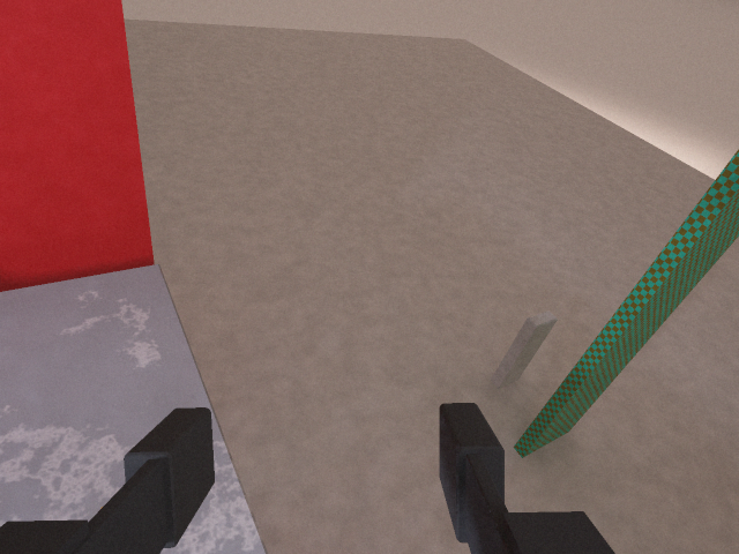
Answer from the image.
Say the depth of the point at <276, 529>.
1.21 meters
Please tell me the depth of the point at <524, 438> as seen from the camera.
1.47 meters
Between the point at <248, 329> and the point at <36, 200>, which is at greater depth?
the point at <248, 329>
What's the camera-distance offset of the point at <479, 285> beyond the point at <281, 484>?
0.83 meters
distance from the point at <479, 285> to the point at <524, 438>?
0.80 meters
